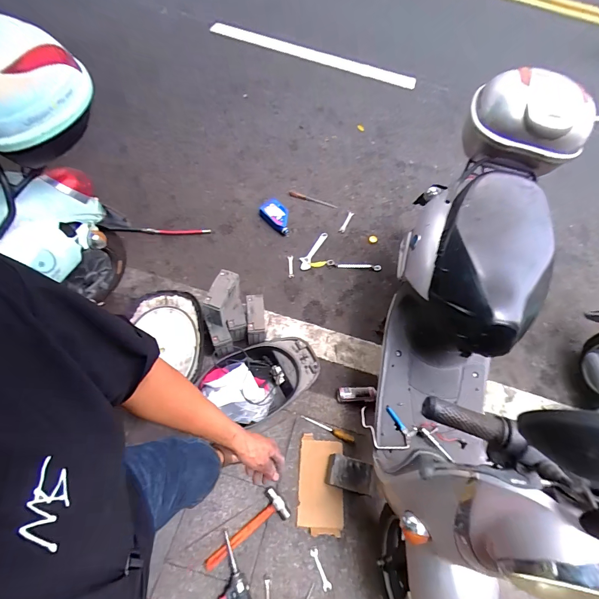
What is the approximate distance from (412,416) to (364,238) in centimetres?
108.3

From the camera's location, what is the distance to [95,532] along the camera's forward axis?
266 mm

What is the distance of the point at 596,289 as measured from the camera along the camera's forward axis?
1803 mm

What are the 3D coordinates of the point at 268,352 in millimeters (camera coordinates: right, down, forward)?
(-133, 228, 1411)

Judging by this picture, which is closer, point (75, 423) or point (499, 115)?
point (75, 423)

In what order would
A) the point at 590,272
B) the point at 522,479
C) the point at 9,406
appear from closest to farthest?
1. the point at 9,406
2. the point at 522,479
3. the point at 590,272

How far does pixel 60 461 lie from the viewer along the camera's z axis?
0.731ft

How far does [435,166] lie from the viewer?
2321mm

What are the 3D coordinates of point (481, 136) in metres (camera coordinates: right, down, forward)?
(0.607, -0.544, 1.085)

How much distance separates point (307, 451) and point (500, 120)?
1.381 m

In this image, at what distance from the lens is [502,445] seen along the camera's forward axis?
0.474m

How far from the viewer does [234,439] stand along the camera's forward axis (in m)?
0.569

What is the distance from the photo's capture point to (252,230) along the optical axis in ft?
6.008

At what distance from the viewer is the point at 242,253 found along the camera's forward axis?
180.0 cm

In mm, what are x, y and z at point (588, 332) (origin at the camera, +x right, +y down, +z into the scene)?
(1501, 171, 1687)

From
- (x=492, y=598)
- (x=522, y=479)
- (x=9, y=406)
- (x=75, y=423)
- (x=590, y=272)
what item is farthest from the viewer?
(x=590, y=272)

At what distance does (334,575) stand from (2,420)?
138.2 centimetres

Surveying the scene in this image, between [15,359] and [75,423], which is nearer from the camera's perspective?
[15,359]

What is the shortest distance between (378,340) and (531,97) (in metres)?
1.055

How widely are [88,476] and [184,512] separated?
3.685ft

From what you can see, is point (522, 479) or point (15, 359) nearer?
point (15, 359)

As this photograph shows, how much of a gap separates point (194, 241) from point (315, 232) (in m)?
0.678

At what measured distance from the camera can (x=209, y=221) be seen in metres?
1.811
